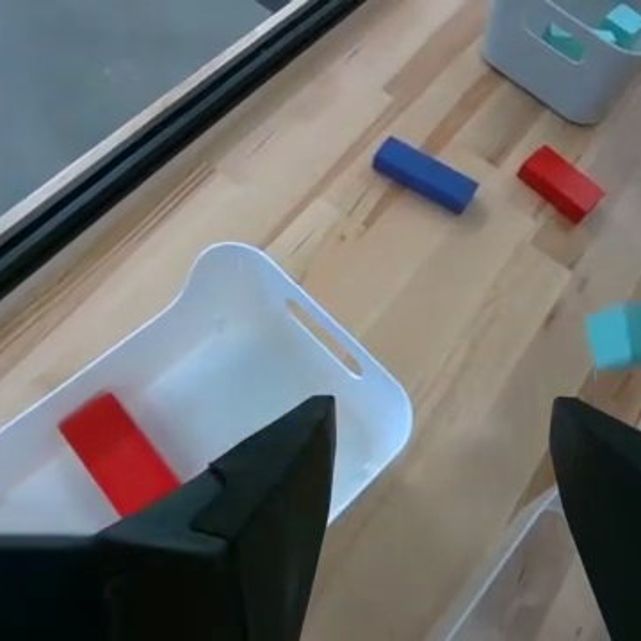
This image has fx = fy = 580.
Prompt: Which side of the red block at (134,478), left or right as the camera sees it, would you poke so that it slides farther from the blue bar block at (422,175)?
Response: right

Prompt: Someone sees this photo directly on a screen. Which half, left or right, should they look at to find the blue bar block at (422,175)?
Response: right

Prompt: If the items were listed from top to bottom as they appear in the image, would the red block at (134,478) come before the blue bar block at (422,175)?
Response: no

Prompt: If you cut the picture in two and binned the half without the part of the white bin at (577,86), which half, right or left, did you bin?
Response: left

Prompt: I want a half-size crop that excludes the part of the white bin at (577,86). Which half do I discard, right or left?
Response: right

